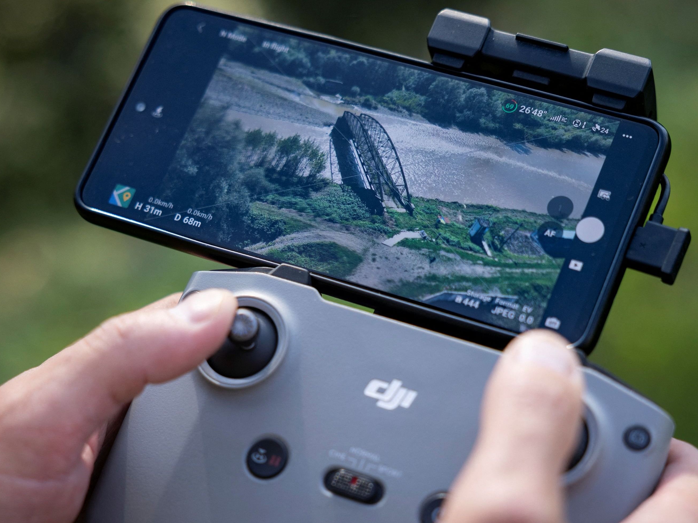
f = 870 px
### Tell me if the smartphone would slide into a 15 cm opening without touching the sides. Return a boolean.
true

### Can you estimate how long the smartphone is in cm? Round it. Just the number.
17

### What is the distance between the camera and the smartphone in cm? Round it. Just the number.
27

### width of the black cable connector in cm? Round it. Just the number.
2

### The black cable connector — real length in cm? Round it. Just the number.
3

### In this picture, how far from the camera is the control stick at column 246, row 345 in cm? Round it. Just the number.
24

